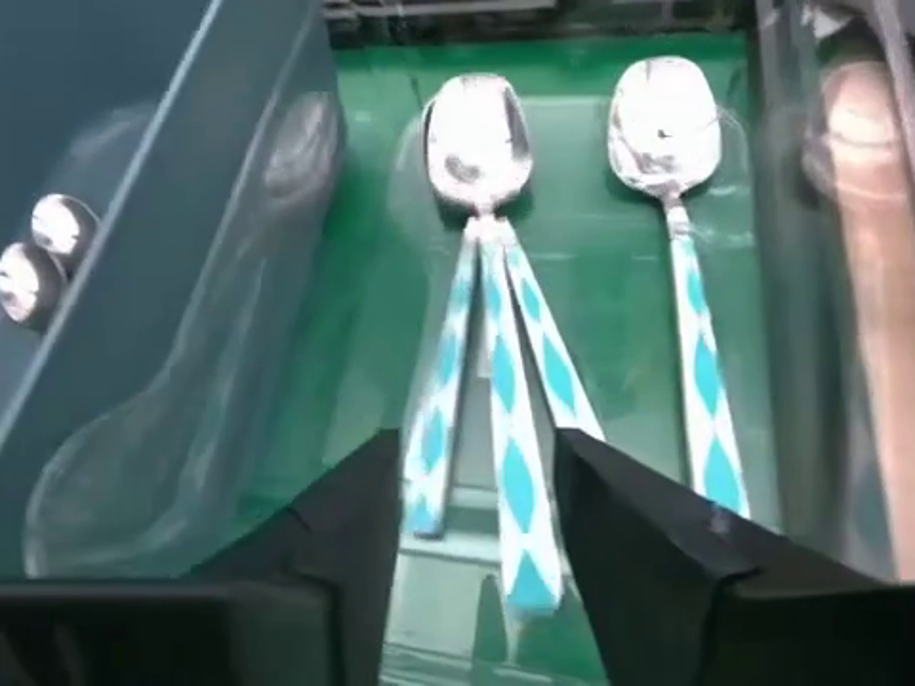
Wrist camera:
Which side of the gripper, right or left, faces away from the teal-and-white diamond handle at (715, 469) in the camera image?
Left
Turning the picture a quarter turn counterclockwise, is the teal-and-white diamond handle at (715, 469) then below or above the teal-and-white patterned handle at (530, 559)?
Above
